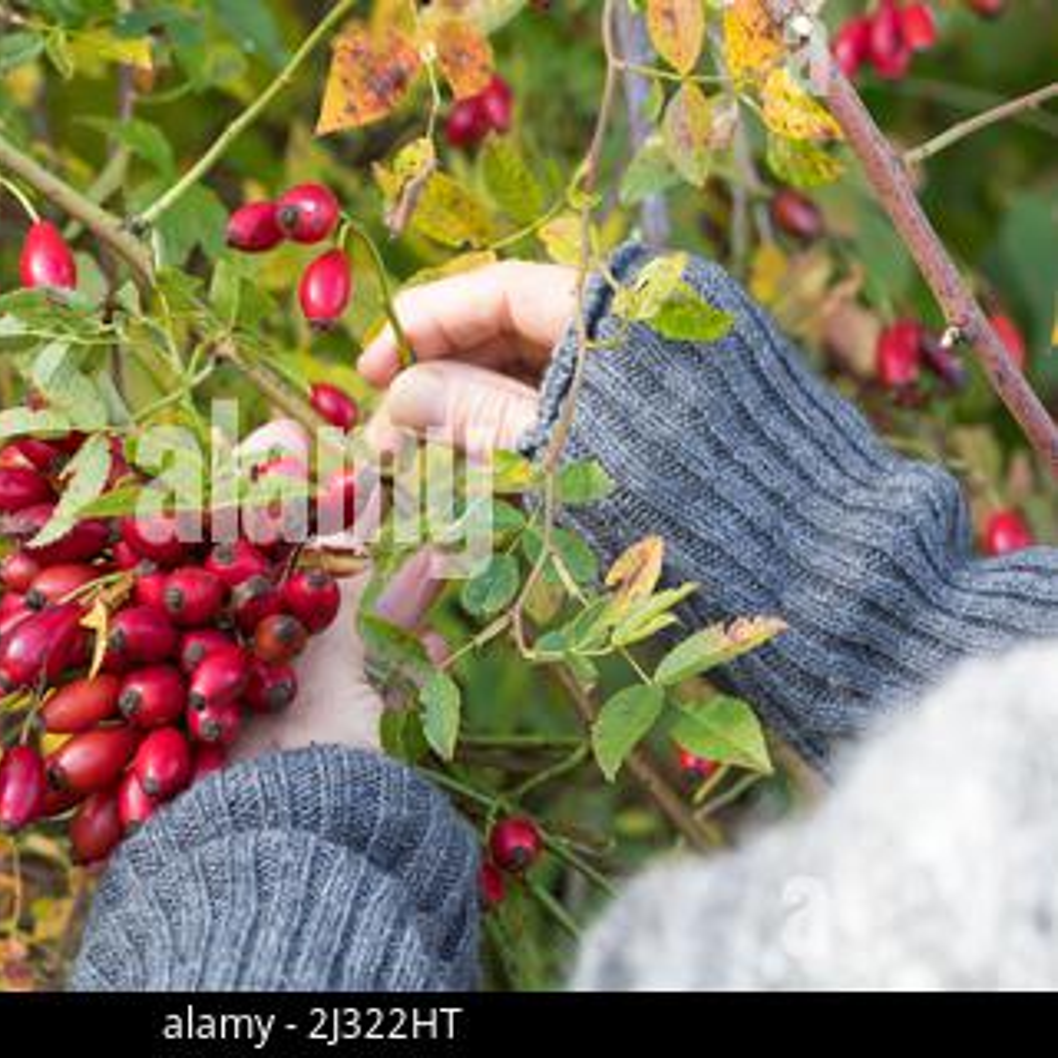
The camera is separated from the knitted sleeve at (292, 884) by 93.0 centimeters.
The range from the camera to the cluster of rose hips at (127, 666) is 96.4 centimeters.
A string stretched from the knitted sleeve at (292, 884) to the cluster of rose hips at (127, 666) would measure 7.9 centimeters.
